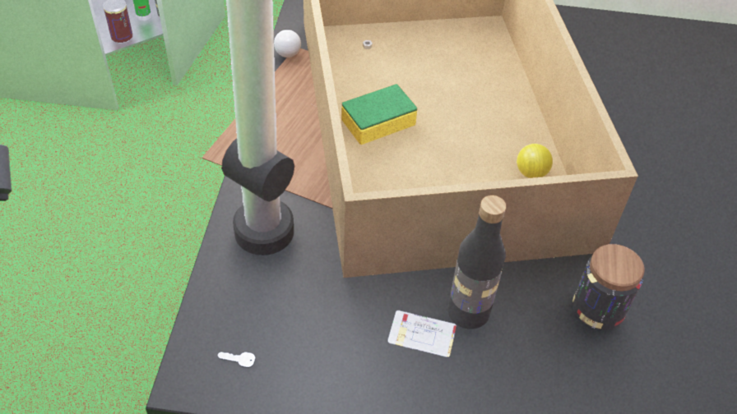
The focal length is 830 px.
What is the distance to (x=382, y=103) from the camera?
4.534 feet

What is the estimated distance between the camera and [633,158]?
1.38 meters

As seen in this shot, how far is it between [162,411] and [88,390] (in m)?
0.78

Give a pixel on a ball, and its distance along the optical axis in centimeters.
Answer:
(287, 43), 147.7 centimeters

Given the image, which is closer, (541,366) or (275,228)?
(541,366)

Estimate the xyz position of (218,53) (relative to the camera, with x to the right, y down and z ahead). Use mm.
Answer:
(-453, -463, 2492)

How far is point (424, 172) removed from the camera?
4.389ft

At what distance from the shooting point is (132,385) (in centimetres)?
176.5

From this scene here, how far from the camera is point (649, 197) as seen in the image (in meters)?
1.32

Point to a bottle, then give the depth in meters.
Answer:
(479, 268), 1.044 meters

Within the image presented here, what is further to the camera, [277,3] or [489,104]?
[277,3]

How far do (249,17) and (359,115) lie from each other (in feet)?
1.49

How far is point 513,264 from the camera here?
122.7 centimetres

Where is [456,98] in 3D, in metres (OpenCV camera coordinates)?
(0.155, -0.191, 1.456)

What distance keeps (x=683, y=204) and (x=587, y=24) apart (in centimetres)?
47.1

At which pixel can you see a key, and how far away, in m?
(239, 359), 1.102 m

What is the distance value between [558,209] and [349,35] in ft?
1.99

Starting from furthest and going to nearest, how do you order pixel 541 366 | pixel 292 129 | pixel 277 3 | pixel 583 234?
pixel 277 3 > pixel 292 129 > pixel 583 234 > pixel 541 366

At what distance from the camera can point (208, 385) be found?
107.9 cm

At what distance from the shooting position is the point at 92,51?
2.16 metres
